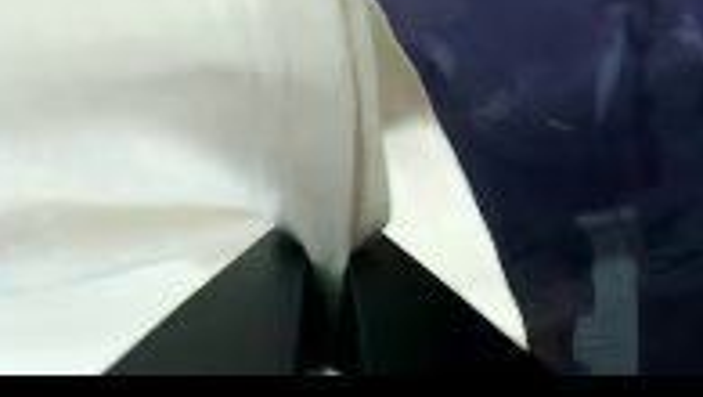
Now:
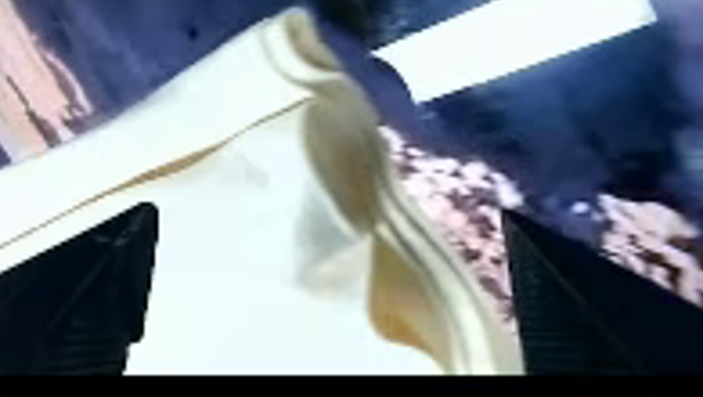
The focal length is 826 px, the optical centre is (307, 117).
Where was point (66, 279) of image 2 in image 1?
on the gripper
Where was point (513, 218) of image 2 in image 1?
on the gripper
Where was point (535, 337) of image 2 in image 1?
on the gripper
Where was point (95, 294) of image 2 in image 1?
on the gripper
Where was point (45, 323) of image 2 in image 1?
on the gripper
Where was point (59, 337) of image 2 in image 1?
on the gripper
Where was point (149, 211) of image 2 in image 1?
on the gripper
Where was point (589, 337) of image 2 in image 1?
on the gripper
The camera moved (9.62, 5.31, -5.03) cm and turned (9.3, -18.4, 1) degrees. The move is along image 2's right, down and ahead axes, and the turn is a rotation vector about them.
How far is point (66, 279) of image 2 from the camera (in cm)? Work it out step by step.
Same point in image 1: it moves with the camera, so can't triangulate
Estimated depth ≈ 12.7 cm
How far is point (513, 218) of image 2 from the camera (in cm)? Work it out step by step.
Same point in image 1: it moves with the camera, so can't triangulate
Estimated depth ≈ 15.8 cm
